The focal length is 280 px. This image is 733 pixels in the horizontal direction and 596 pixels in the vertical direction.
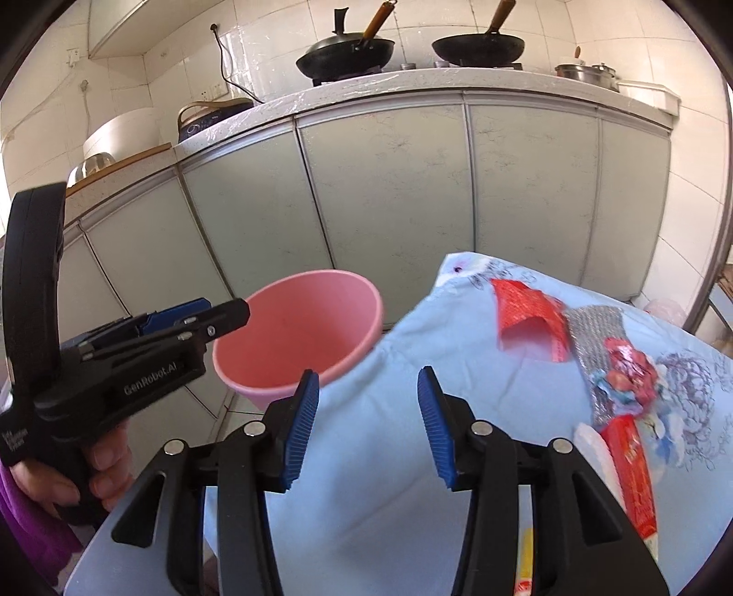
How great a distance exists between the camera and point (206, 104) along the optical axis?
0.61m

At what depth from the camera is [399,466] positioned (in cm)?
18.8

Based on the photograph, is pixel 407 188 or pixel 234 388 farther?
pixel 407 188

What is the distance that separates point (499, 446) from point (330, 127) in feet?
2.21

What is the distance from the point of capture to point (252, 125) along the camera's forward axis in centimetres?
54.0

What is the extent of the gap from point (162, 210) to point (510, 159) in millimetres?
895

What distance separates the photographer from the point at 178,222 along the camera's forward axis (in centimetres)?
64.0

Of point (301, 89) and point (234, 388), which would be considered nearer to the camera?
point (234, 388)

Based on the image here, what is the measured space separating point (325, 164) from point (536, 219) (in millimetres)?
568

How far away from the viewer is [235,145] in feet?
1.91

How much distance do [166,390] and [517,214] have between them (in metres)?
0.78

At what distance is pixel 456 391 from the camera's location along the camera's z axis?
23.1cm

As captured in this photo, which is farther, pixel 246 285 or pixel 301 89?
pixel 301 89

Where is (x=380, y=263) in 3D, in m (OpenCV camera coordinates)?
(0.036, -0.109, 0.776)

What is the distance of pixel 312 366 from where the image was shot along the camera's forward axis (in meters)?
0.49

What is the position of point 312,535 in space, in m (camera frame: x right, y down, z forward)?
(-0.039, 0.168, 0.150)

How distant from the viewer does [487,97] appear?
471 millimetres

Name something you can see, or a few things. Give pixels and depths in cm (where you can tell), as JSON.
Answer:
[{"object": "red mesh wrapper", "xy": [527, 317]}, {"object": "crumpled red wrapper", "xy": [628, 367]}, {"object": "red packet", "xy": [635, 472]}, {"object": "light blue tablecloth", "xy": [390, 459], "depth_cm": 19.5}, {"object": "silver strip", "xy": [596, 339], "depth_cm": 21.3}]
